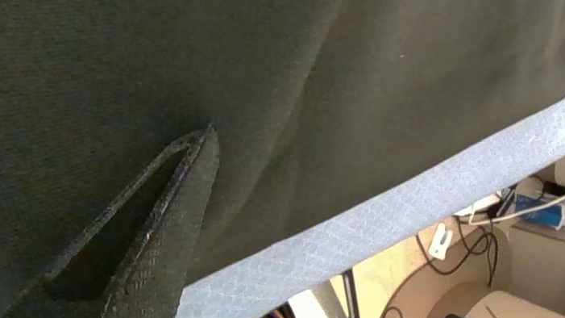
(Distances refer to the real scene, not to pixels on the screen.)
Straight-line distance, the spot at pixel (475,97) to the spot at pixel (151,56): 15 centimetres.
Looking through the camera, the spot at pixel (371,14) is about 17 centimetres away.
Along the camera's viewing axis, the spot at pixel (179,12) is 13 centimetres out.
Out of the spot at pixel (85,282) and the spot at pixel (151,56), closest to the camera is the spot at pixel (85,282).
